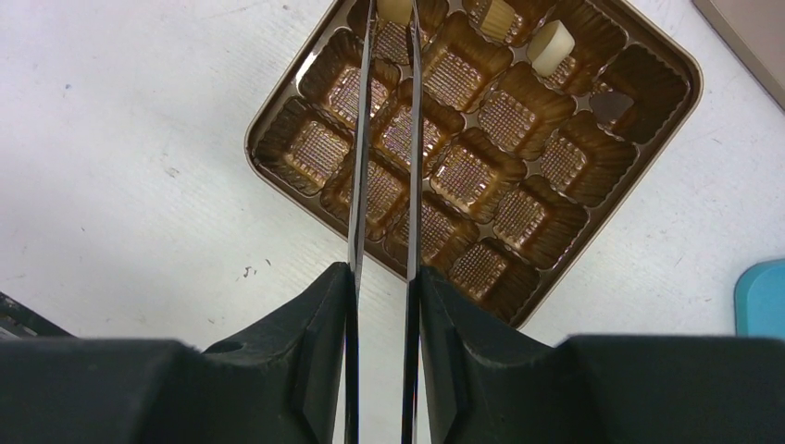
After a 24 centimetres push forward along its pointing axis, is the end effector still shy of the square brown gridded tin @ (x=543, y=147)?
no
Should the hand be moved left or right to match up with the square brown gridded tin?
right
